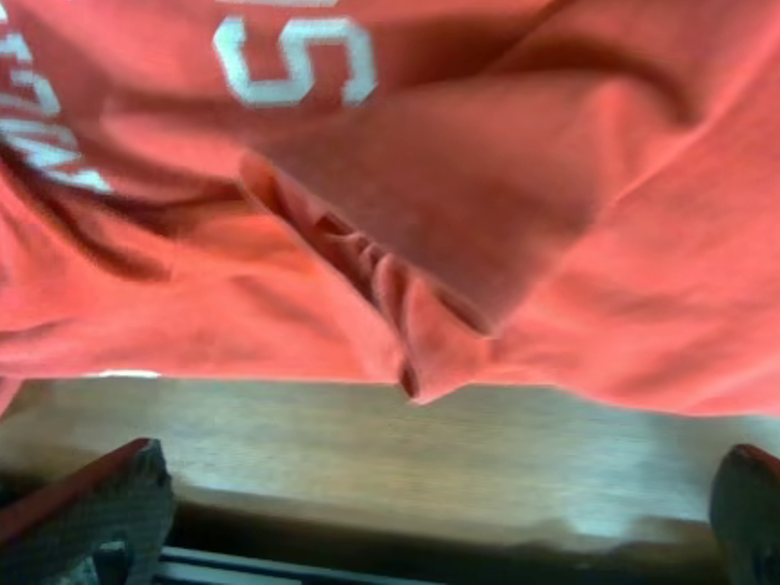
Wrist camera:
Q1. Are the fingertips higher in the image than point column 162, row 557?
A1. Yes.

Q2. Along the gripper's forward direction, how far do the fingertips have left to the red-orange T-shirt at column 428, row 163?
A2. 90 mm.

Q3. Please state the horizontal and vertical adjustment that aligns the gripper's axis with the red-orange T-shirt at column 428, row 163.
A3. Left: 4 mm, up: 27 mm.

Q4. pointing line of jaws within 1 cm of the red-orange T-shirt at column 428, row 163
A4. No.

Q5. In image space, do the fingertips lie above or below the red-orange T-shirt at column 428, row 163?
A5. Below.

